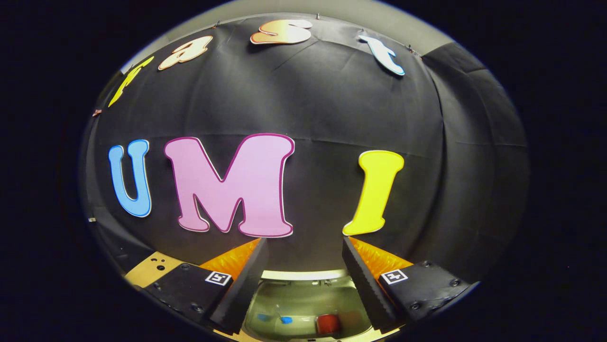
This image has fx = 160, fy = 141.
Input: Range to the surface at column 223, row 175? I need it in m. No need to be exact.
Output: Approximately 0.32 metres.
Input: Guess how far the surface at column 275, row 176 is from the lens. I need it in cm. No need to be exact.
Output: About 34 centimetres.
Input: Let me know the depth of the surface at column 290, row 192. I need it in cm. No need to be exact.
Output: Depth: 35 centimetres.
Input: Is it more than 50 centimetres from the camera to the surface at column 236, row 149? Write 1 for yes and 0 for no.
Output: 0
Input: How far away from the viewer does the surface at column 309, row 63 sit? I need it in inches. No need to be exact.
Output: It's 12 inches away.
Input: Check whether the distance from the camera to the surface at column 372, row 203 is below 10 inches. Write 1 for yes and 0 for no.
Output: 0
